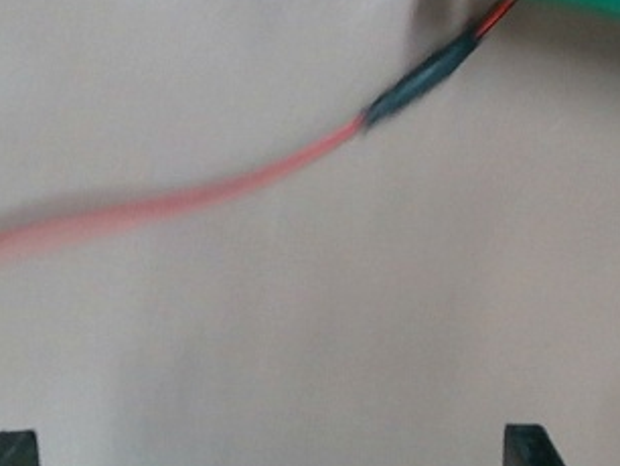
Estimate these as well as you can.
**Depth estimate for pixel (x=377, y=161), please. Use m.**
Pixel (x=377, y=161) appears at a camera distance of 0.322 m.

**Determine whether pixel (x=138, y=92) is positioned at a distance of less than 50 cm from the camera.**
yes

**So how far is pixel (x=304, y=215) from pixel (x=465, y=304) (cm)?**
As the crow flies, pixel (x=304, y=215) to pixel (x=465, y=304) is 7.8 cm.

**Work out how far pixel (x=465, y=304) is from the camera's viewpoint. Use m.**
Measured from the camera, pixel (x=465, y=304) is 0.335 m away.

